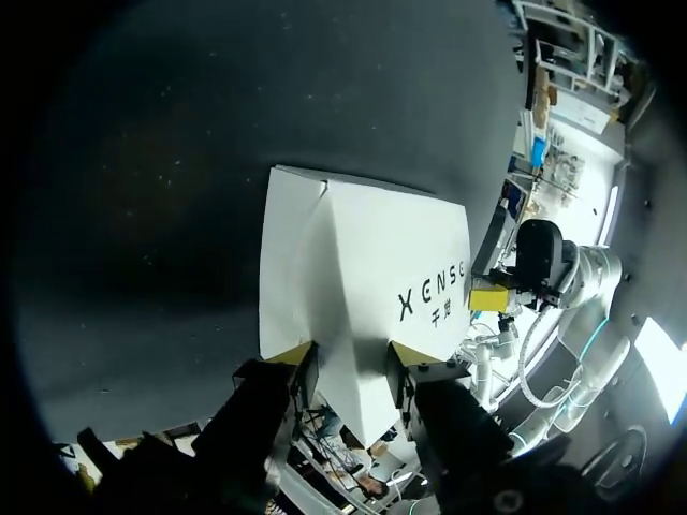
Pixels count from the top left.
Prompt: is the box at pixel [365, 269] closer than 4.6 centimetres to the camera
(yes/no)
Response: No.

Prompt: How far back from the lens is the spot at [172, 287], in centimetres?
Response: 9.0 centimetres.

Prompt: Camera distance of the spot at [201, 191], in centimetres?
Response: 8.3 centimetres.

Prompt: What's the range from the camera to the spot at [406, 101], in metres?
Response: 0.142 metres.

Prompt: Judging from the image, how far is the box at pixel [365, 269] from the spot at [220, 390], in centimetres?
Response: 15.8 centimetres.

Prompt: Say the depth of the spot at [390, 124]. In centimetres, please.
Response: 14.5 centimetres.

